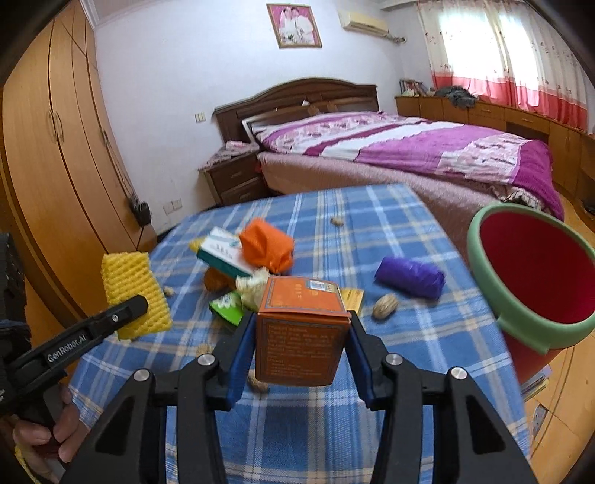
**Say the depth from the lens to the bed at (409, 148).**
78.5 centimeters

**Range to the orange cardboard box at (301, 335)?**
10.0 centimeters

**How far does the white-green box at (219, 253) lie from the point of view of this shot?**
26.0 centimeters

